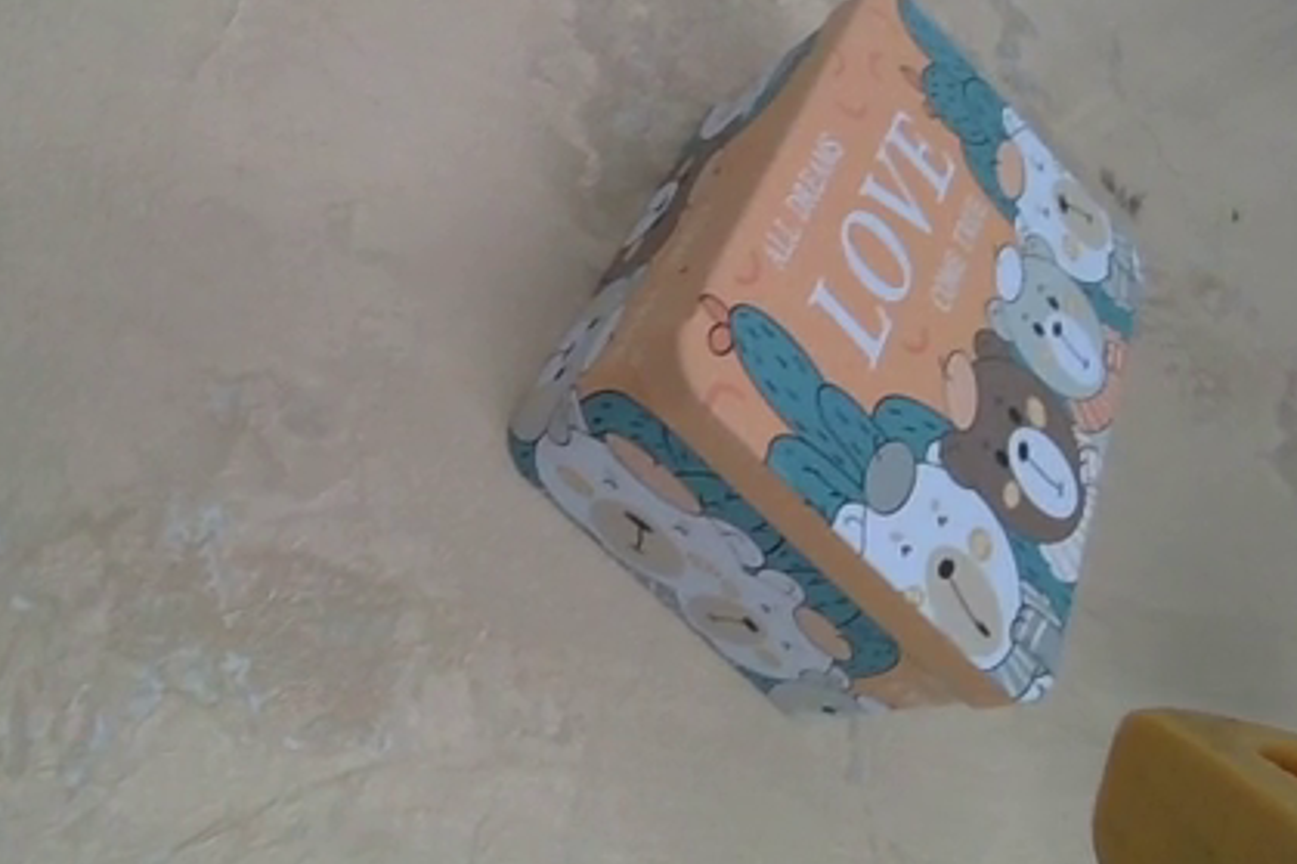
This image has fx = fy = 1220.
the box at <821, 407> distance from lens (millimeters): 278
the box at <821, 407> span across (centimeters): 15.2
